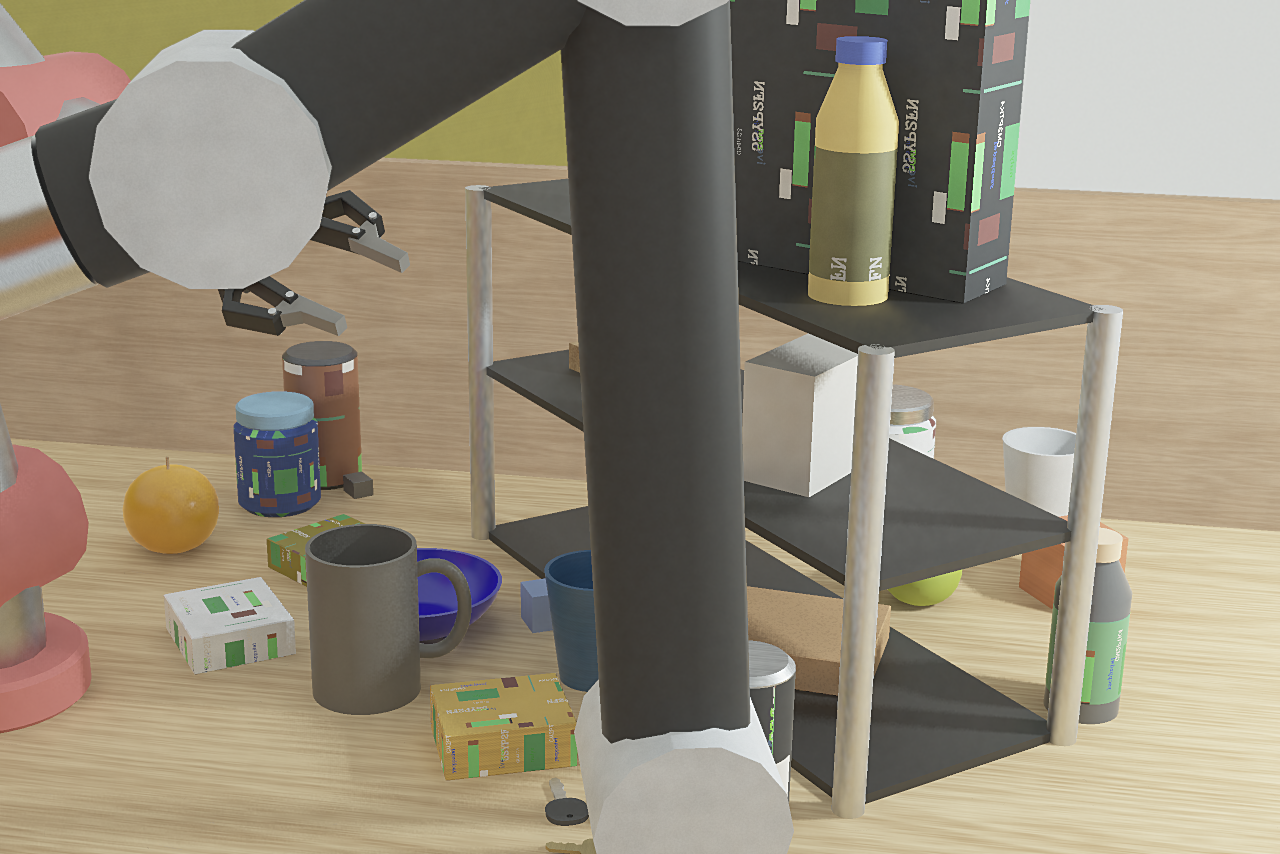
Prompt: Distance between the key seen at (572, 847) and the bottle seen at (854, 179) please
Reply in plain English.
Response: The real-world distance between the key seen at (572, 847) and the bottle seen at (854, 179) is approximately 429 millimeters.

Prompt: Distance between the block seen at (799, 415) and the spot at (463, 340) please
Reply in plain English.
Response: The real-world distance between the block seen at (799, 415) and the spot at (463, 340) is approximately 787 millimeters.

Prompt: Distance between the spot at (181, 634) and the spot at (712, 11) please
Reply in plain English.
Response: The real-world distance between the spot at (181, 634) and the spot at (712, 11) is approximately 705 millimeters.

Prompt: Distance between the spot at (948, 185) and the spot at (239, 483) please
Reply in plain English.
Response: The real-world distance between the spot at (948, 185) and the spot at (239, 483) is approximately 724 millimeters.

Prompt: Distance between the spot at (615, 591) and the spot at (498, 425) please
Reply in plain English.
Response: The real-world distance between the spot at (615, 591) and the spot at (498, 425) is approximately 1079 millimeters.

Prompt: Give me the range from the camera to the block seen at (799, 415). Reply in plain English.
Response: The depth at the block seen at (799, 415) is 1164 millimeters.

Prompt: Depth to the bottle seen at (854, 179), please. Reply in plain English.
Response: From the viewpoint of this photo, the bottle seen at (854, 179) is 1059 millimeters away.

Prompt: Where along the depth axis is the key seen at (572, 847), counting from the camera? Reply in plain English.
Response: The key seen at (572, 847) has a depth from the camera of 1047 millimeters.

